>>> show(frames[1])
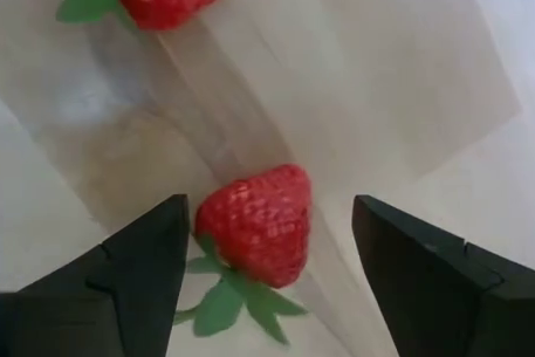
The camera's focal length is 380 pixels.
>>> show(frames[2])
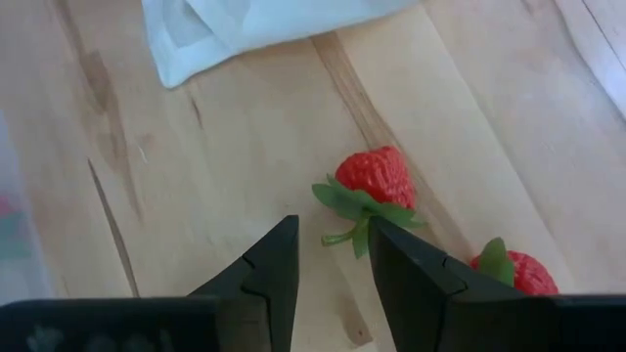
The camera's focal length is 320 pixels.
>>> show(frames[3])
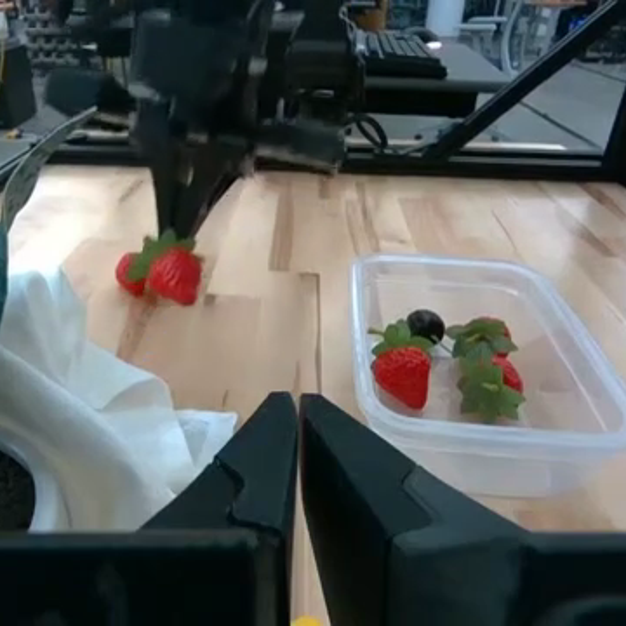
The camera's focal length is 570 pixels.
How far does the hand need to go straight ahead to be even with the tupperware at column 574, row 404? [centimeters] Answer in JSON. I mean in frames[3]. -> {"answer_cm": 17.2}
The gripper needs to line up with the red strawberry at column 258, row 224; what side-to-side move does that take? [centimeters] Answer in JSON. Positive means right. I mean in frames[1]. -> {"right_cm": -0.7}
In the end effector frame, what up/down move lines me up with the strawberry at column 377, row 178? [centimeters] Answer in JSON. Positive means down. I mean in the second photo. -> {"down_cm": -1.2}
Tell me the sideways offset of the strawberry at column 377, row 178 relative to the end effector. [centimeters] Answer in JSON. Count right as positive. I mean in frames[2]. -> {"right_cm": 1.4}
